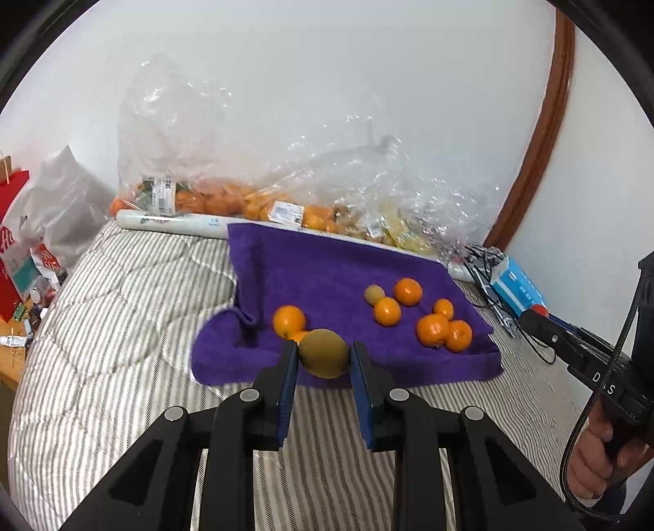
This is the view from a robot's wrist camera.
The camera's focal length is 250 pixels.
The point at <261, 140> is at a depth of 35.9 centimetres.
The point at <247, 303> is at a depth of 24.2 centimetres.
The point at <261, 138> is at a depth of 35.8 centimetres.
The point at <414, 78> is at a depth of 35.5 centimetres.
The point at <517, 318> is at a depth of 40.4 centimetres.
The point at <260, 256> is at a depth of 31.3 centimetres.
